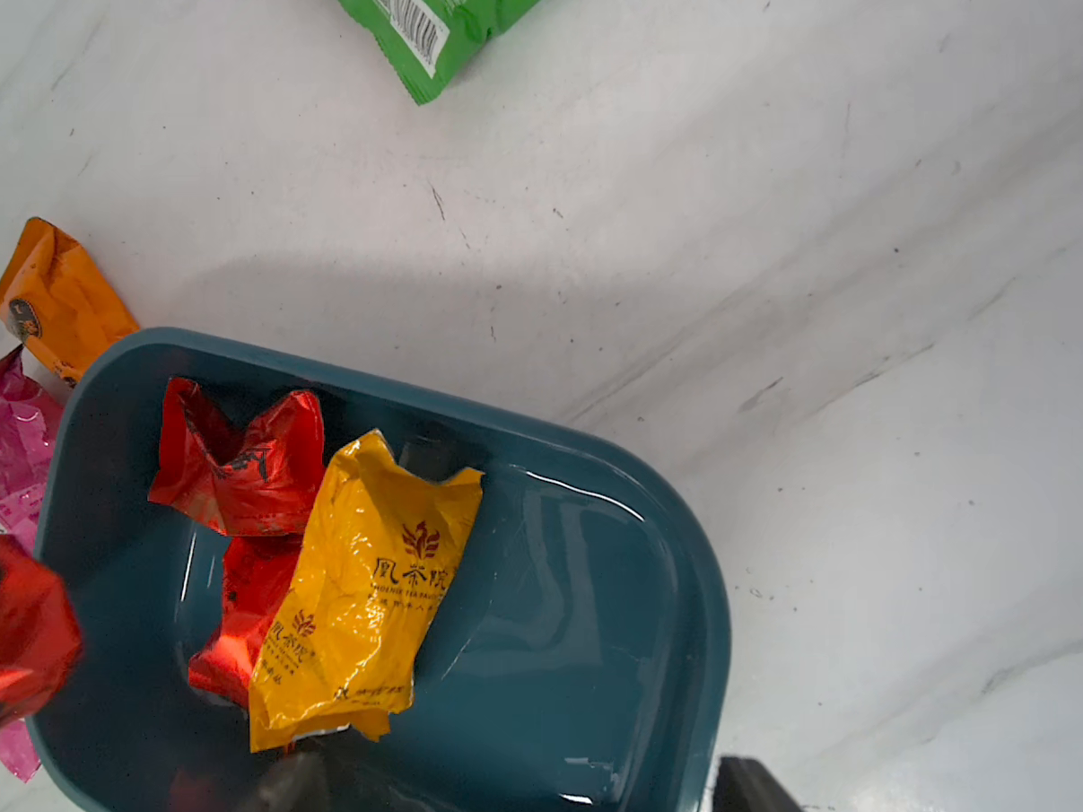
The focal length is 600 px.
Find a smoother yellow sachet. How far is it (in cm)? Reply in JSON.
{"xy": [388, 525], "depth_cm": 19.3}
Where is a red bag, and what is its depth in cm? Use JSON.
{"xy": [17, 675], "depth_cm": 16.0}
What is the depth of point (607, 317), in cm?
22.4
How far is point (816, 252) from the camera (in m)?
0.203
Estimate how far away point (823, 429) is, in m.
0.200
